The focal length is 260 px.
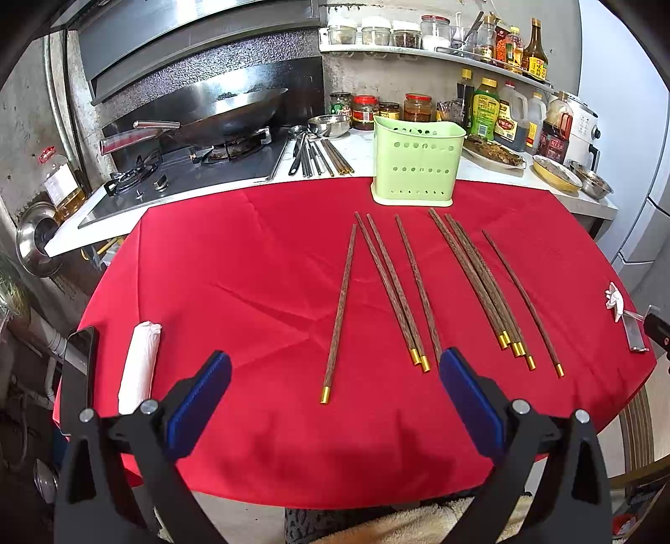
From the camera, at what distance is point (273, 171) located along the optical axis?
52.2cm

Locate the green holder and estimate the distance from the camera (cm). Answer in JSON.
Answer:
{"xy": [417, 165], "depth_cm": 35.6}

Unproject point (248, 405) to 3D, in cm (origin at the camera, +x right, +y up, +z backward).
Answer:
(-8.0, -11.6, -21.4)

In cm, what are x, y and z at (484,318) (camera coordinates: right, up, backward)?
(17.4, -4.2, -26.1)

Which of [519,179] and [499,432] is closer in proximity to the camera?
[499,432]

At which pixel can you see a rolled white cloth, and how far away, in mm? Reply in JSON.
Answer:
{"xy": [140, 366], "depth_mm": 207}

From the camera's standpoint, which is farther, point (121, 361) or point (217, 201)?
point (217, 201)

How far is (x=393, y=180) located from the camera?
380 mm

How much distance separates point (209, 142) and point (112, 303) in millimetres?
438

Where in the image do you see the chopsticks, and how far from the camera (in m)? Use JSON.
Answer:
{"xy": [476, 281], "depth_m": 0.290}

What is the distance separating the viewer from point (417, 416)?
20.1cm

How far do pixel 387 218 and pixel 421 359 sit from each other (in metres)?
0.233

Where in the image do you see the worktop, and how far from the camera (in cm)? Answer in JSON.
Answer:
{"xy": [235, 268], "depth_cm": 33.3}

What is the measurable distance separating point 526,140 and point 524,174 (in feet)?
0.989

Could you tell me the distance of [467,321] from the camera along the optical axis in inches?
10.23

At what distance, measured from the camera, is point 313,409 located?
0.695 ft

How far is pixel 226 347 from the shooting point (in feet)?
0.838

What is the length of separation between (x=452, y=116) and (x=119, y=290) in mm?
1005

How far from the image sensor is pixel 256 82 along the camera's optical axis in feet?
2.069

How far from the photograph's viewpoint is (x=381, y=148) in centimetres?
34.6

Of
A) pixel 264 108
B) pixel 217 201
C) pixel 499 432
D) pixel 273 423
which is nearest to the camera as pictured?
pixel 499 432
